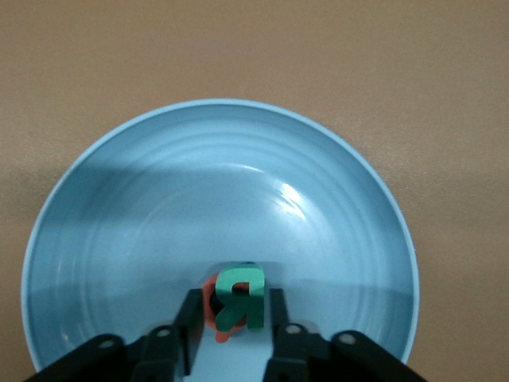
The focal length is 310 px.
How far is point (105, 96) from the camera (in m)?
0.174
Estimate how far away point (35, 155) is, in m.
0.175
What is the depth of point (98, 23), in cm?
17.3
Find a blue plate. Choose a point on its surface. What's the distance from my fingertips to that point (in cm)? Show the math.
Where the fingertips would meet: at (236, 304), depth ≈ 16.4 cm
Blue plate: at (199, 187), depth ≈ 17.0 cm
Forward = object depth - fingertip depth = 17.0 - 16.4 = 0.6 cm
Right of the fingertips ≈ -2.1 cm
Down from the fingertips ≈ -6.2 cm
Distance = √(forward² + right² + down²) = √(0.6² + (-2.1)² + (-6.2)²) = 6.6 cm
